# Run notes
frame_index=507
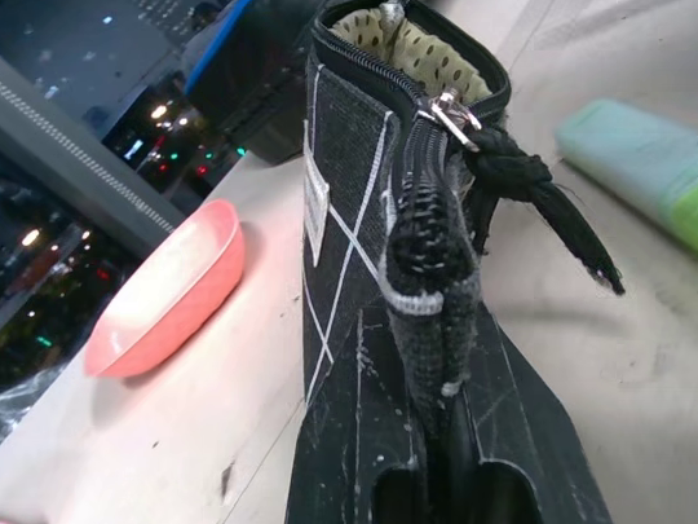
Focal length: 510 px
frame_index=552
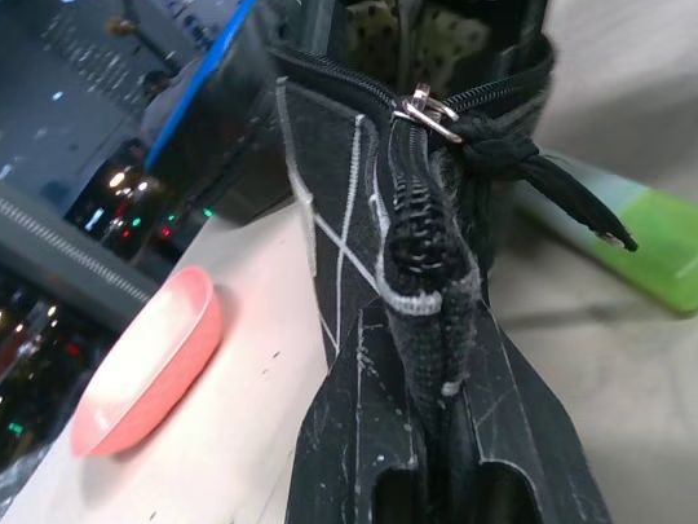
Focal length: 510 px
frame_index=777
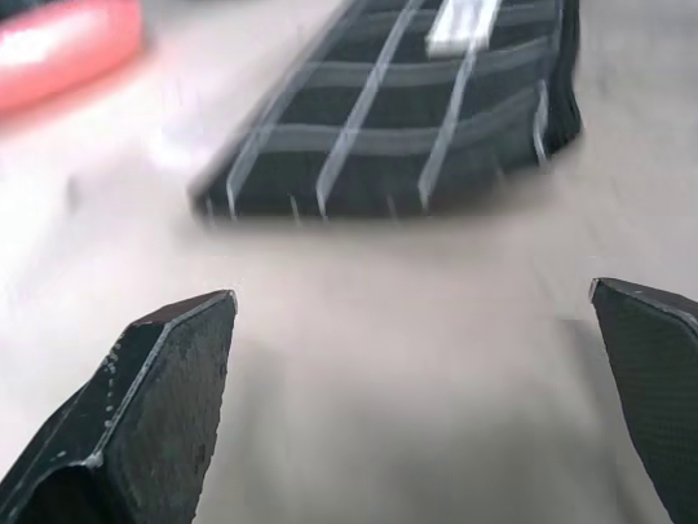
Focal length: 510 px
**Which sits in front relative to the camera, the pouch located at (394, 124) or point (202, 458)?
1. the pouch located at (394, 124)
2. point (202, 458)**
2

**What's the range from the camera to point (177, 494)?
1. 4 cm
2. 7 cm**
2

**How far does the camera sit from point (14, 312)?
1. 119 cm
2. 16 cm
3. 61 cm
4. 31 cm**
2

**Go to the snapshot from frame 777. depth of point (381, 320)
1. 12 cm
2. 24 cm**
1

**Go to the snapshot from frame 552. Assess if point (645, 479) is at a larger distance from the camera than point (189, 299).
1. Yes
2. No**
2

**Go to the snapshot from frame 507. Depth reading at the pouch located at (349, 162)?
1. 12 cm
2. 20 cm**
1

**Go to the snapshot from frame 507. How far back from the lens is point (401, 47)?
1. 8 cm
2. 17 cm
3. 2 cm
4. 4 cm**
2

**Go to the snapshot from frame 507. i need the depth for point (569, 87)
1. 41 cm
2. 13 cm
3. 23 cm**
3

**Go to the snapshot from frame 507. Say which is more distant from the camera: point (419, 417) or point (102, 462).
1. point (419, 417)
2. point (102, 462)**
2

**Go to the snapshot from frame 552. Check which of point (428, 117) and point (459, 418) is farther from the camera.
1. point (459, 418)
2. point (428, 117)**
2

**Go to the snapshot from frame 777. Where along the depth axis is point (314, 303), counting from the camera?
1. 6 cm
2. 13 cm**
2

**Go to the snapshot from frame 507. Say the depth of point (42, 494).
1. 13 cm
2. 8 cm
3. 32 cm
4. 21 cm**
3

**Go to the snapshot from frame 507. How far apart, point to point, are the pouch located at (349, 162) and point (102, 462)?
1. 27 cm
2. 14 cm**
1

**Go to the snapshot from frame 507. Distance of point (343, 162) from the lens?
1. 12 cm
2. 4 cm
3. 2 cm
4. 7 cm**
1

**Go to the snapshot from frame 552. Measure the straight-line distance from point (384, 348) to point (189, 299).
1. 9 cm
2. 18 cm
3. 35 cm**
3

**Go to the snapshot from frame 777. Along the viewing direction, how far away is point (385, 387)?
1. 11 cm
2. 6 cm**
1

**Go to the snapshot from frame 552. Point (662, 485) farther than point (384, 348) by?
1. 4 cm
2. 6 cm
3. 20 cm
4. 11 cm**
1

